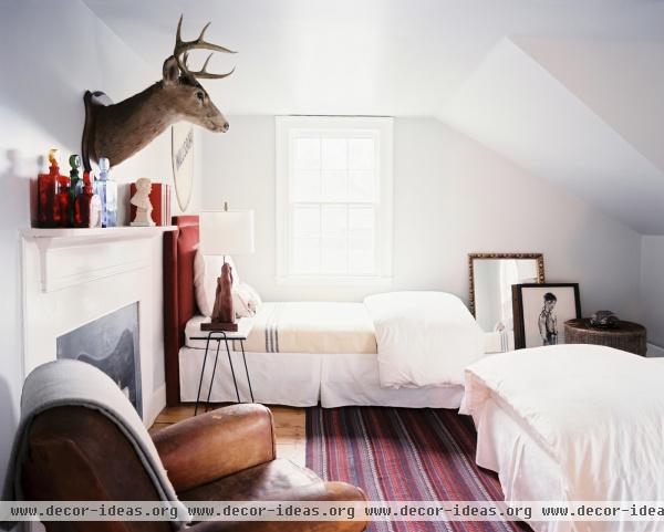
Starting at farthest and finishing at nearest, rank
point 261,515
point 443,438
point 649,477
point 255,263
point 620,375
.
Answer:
1. point 255,263
2. point 443,438
3. point 620,375
4. point 649,477
5. point 261,515

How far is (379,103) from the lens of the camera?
4.51m

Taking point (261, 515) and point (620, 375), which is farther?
point (620, 375)

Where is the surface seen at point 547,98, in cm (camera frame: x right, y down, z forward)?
(136, -105, 343)

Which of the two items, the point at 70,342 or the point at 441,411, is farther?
the point at 441,411

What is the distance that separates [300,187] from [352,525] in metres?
3.93

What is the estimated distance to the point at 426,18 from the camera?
2.72 meters

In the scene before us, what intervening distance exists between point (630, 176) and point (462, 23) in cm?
189

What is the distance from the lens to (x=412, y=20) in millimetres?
2750

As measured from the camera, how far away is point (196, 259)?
413 centimetres

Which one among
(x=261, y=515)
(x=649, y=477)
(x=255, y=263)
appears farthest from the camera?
(x=255, y=263)

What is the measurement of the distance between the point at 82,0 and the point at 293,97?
2033 millimetres

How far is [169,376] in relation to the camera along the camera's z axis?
3867 millimetres

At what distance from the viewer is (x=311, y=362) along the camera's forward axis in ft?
12.8

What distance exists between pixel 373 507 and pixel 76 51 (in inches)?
99.4

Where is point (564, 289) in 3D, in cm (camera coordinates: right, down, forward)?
(213, 21, 498)

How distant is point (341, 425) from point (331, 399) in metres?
0.31

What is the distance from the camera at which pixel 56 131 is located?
2.30 meters

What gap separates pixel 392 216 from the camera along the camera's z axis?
5.07 meters

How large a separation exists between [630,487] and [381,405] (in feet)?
7.27

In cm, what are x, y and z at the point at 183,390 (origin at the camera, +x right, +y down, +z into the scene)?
(-107, 90, 391)

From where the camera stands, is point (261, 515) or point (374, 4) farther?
point (374, 4)

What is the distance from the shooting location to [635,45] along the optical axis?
308 cm
